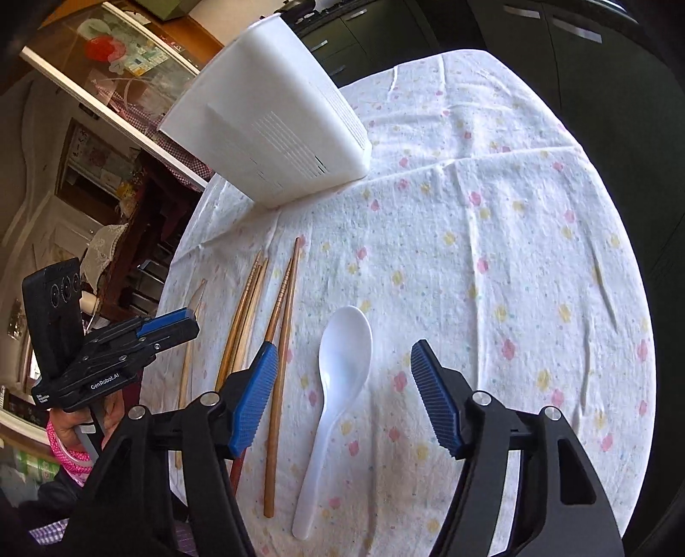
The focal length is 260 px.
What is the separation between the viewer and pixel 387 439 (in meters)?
0.124

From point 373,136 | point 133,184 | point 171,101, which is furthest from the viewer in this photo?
point 133,184

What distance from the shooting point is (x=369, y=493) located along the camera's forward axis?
11.3 centimetres

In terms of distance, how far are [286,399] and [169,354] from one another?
240 millimetres

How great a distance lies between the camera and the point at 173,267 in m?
0.418

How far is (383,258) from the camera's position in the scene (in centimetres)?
17.4

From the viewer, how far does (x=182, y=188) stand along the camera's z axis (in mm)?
1413

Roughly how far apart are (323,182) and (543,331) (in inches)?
8.22

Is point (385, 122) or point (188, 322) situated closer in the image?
point (188, 322)

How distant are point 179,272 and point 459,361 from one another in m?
0.431

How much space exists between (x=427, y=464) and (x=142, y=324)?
0.251 m

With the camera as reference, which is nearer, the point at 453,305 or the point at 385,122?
the point at 453,305

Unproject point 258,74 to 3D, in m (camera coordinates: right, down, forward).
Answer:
(-0.053, -0.136, 0.126)

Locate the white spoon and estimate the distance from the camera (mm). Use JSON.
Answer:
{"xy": [338, 377], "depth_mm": 154}

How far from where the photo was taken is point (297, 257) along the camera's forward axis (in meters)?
0.219

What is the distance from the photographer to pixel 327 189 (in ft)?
0.779

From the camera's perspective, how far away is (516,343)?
0.108 metres

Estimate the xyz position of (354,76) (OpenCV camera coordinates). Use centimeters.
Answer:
(9.6, -135.4, 134.1)
